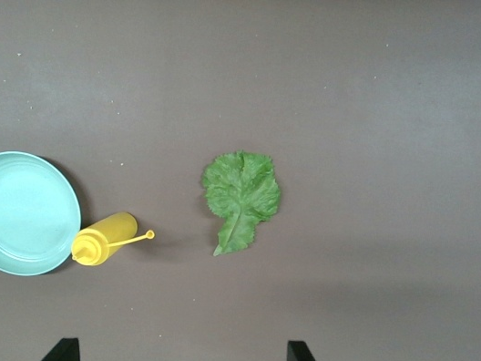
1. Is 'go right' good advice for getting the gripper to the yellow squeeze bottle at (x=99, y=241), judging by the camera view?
no
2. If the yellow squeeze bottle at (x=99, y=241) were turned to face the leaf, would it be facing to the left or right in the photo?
right
